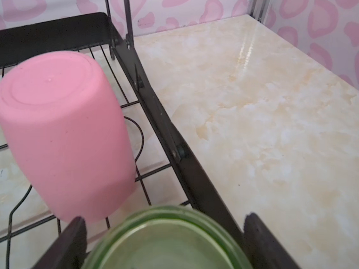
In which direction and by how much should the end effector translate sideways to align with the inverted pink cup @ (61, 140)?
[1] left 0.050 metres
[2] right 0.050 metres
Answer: 1
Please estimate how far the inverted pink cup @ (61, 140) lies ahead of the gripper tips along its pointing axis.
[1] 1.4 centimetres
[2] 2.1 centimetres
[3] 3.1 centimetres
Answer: 3
